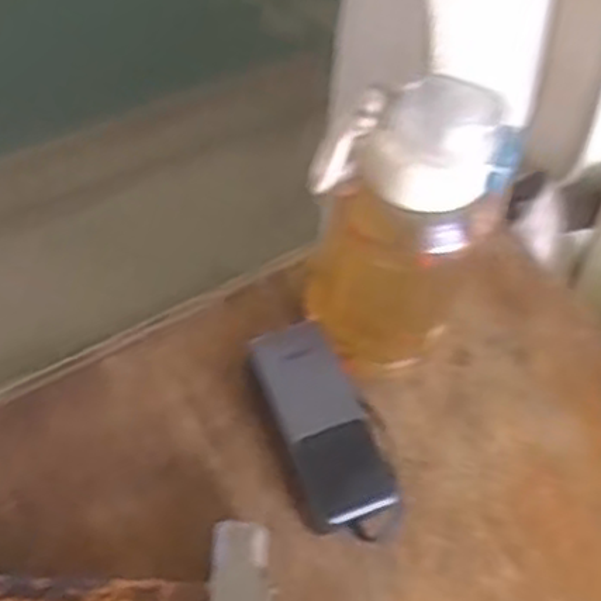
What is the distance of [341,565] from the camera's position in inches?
23.75

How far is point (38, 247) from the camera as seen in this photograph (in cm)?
165.2

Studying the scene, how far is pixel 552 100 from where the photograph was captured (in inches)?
38.71

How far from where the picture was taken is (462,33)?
905 mm

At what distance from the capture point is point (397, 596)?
23.53 inches

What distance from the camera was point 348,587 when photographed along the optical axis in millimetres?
596

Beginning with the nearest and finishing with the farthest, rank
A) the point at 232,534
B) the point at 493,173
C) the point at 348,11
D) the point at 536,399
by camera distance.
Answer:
the point at 493,173, the point at 232,534, the point at 536,399, the point at 348,11

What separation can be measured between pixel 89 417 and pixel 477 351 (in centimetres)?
28.2

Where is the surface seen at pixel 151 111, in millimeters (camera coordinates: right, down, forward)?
(-300, -377, 1850)

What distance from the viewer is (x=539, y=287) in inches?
28.38

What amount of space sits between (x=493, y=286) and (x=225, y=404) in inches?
8.67

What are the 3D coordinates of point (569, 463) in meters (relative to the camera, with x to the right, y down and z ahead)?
(0.182, 0.112, 0.655)

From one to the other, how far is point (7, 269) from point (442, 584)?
121.0 centimetres

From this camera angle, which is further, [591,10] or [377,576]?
[591,10]

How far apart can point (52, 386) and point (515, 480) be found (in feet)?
1.066

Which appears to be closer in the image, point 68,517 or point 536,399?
point 68,517

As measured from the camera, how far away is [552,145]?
0.998 metres

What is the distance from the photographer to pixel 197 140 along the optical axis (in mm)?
1796

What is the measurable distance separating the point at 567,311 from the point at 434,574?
23.1 centimetres

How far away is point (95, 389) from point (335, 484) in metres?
0.183

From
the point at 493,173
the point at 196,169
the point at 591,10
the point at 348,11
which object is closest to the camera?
the point at 493,173

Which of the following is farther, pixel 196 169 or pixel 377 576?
pixel 196 169

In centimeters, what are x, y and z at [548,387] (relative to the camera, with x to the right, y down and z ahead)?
(17.5, 6.3, 68.5)
